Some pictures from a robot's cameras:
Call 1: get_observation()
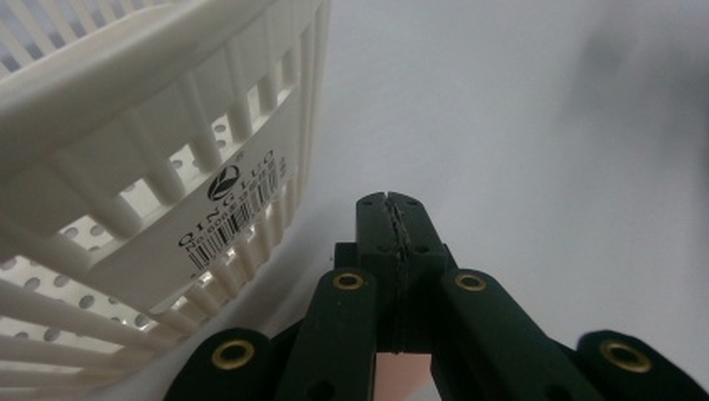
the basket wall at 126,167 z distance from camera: 4.7 centimetres
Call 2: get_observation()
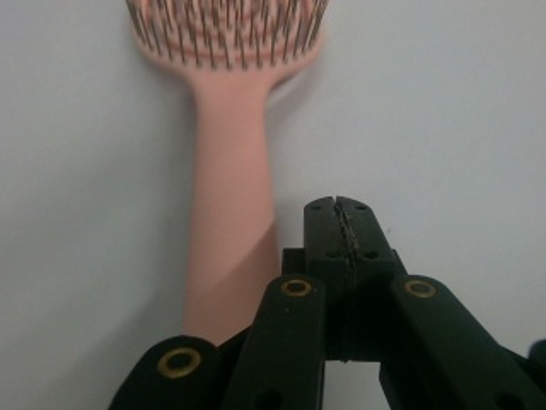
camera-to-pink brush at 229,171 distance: 9.9 centimetres
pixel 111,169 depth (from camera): 13.3 centimetres
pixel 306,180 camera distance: 13.6 centimetres
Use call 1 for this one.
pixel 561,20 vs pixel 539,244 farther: pixel 561,20
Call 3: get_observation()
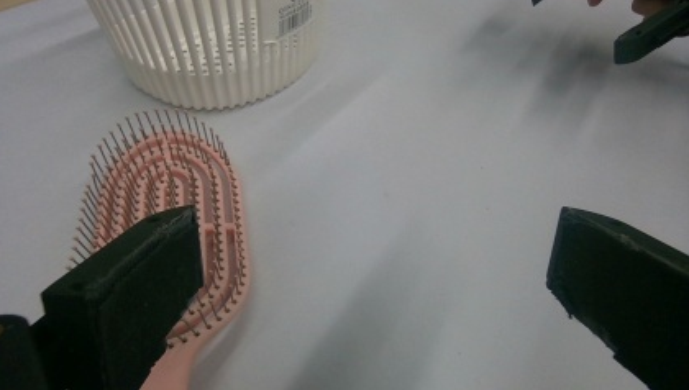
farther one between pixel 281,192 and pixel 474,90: pixel 474,90
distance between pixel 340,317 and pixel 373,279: 2.6 centimetres
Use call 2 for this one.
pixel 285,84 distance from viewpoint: 14.7 centimetres
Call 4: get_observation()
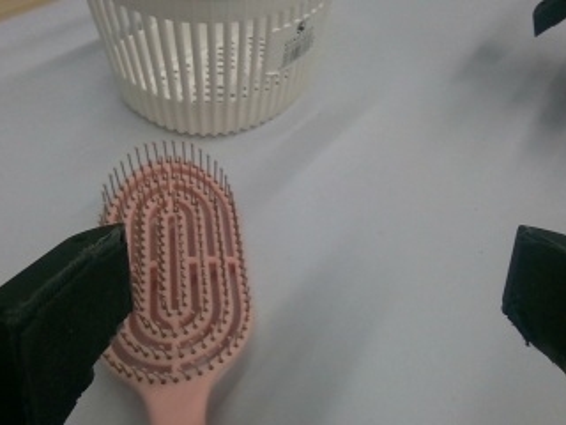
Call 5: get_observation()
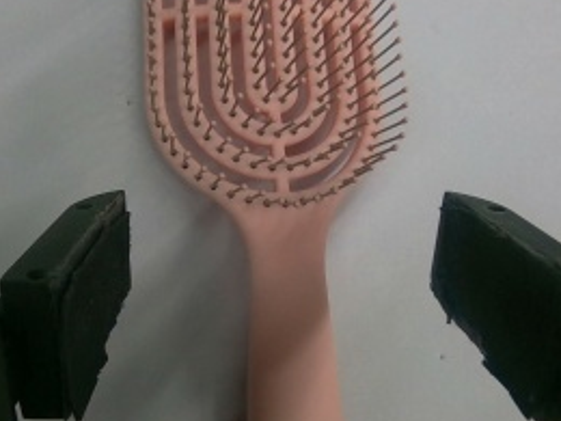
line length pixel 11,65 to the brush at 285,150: 8.7 centimetres
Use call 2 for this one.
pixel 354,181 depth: 13.6 centimetres
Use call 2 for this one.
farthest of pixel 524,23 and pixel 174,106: pixel 524,23
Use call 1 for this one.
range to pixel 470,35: 21.7 centimetres
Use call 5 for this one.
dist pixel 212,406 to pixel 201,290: 3.5 centimetres
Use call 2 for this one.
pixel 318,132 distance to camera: 14.2 centimetres
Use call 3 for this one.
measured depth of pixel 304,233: 19.6 centimetres
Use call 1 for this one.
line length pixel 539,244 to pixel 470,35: 13.4 centimetres
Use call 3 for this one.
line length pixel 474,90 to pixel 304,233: 19.4 centimetres
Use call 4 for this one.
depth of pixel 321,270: 21.5 centimetres
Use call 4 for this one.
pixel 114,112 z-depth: 26.3 centimetres
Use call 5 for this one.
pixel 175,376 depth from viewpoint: 14.1 centimetres
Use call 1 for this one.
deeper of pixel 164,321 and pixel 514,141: pixel 514,141
